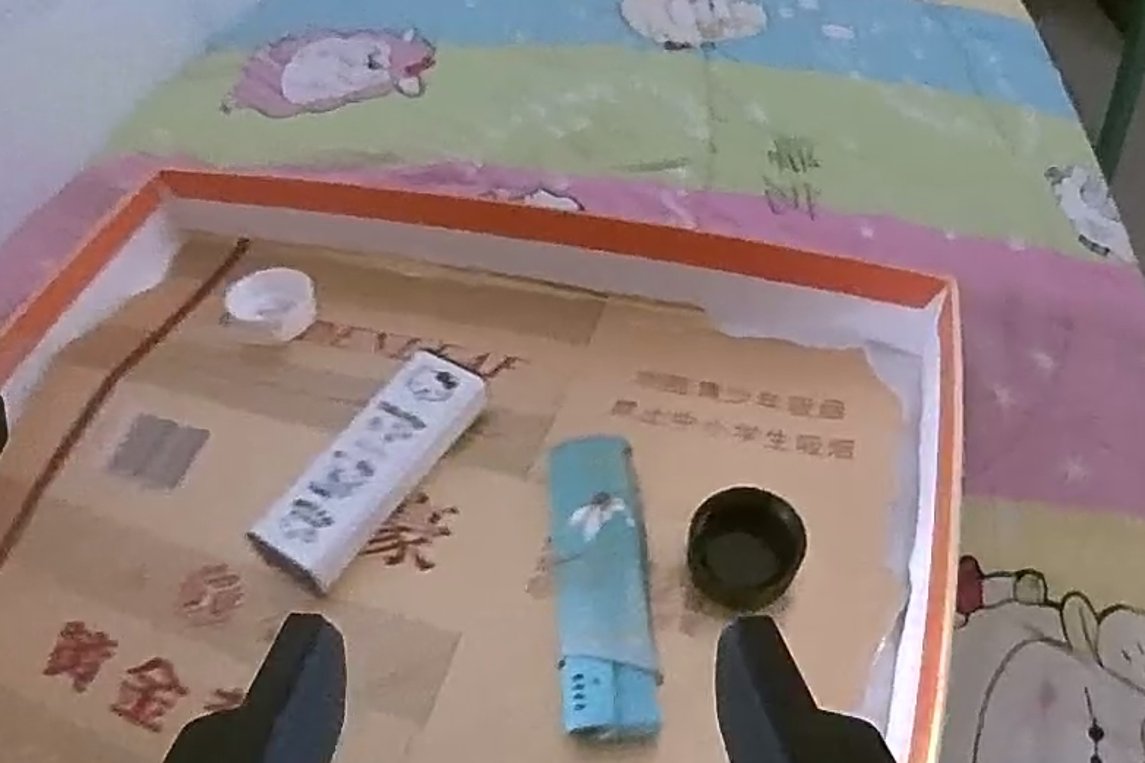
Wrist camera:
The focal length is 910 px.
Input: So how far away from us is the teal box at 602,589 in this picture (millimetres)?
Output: around 214 millimetres
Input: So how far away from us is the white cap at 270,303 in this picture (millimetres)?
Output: around 300 millimetres
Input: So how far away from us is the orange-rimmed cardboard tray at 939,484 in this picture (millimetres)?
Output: around 219 millimetres
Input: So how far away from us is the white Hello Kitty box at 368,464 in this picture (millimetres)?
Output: around 242 millimetres
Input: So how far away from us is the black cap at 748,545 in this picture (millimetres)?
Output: around 227 millimetres
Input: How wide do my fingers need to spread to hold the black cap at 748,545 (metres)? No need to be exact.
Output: around 0.03 metres
